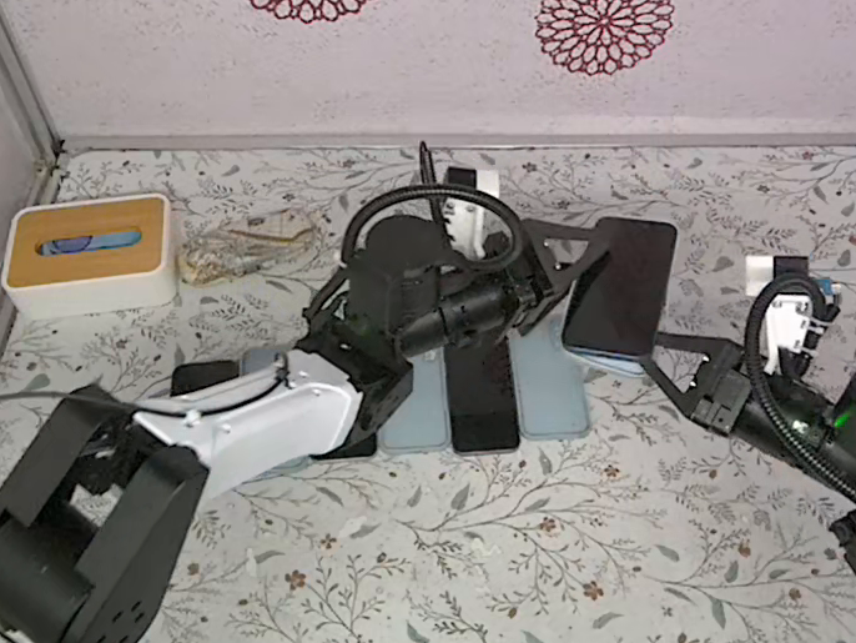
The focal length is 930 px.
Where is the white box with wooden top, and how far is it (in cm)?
(76, 255), 107.0 cm
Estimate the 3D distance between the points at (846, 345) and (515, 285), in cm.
51.8
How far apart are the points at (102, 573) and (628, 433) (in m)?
0.627
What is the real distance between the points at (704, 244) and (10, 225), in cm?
82.6
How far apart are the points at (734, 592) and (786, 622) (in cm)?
5.1
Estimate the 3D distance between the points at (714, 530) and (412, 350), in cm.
39.5
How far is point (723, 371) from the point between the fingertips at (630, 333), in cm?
8.0
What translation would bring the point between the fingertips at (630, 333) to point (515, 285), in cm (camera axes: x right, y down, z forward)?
-9.2, -4.0, -1.5
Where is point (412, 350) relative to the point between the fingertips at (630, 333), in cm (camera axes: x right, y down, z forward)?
-17.3, 1.2, -0.6
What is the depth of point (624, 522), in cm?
91.5
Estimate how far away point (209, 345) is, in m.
1.041
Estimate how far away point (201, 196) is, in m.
1.181
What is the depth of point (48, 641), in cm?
46.7
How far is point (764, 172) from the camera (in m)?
1.216
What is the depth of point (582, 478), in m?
0.943
